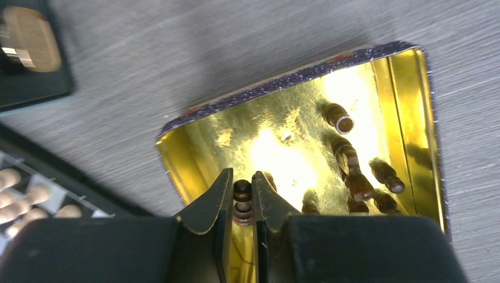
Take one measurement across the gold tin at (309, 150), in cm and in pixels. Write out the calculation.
Actual size ≈ 17.2 cm
Edges: (165, 166), (436, 136)
Apparent size = sqrt((436 - 165)^2 + (166 - 136)^2) = 273 px
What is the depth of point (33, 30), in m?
0.164
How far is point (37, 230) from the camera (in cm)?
3.3
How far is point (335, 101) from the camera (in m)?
0.198
